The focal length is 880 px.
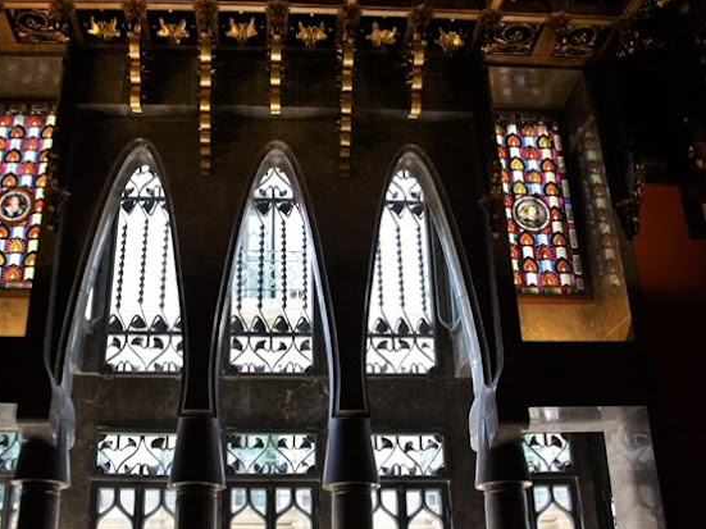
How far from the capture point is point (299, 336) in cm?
1027

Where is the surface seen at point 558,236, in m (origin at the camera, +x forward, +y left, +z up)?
(7.98, -1.83, 0.25)

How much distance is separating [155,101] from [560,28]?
342 centimetres

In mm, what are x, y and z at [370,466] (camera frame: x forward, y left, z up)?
(6678, -133, -1528)

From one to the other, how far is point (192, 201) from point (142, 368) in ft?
10.7

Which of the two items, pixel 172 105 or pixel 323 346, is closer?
pixel 172 105

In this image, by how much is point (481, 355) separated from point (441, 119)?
6.92 ft

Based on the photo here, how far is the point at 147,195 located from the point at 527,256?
16.5 feet

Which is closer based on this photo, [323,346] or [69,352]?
[69,352]

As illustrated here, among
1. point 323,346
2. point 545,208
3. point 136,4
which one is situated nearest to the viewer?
point 136,4

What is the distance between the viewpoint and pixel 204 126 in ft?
23.8

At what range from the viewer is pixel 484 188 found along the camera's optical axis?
7.41 m

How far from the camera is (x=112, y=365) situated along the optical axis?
32.2ft

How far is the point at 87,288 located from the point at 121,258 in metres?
3.31

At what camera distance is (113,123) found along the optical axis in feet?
24.5

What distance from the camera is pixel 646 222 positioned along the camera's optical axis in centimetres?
738

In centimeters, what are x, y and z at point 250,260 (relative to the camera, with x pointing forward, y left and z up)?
(1062, 125, 5)

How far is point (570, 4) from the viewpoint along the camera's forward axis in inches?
286

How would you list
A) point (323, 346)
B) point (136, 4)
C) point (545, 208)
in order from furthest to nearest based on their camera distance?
point (323, 346), point (545, 208), point (136, 4)

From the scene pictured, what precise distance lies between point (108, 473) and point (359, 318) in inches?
154

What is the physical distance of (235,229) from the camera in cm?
728

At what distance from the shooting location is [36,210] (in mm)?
7477

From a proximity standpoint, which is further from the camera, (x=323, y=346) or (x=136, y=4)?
(x=323, y=346)
